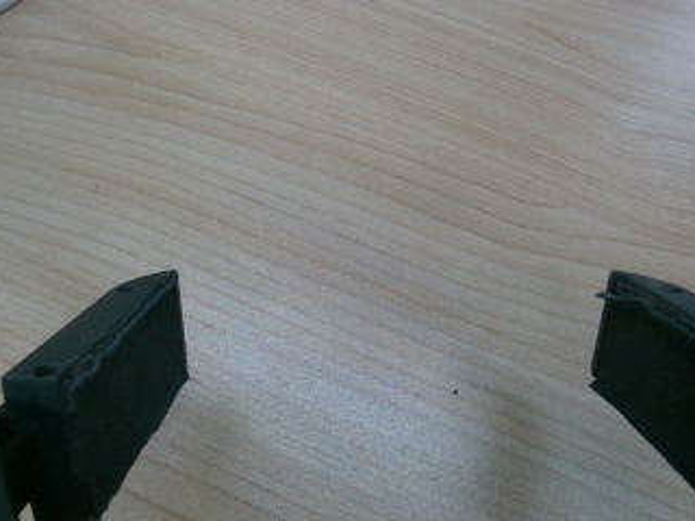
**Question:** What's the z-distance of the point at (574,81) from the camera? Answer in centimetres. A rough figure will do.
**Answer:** Roughly 18 centimetres

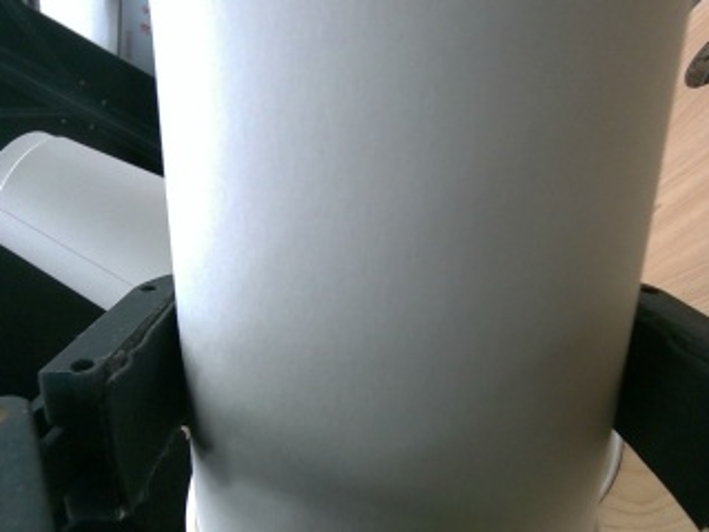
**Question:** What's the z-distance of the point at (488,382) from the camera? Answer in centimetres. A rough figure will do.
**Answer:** Roughly 6 centimetres

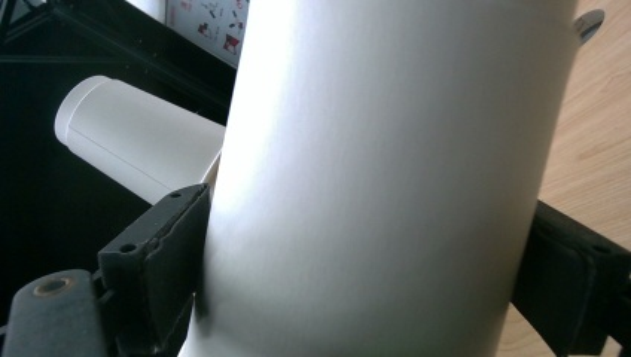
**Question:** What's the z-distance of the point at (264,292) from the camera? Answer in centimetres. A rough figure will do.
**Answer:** Roughly 6 centimetres

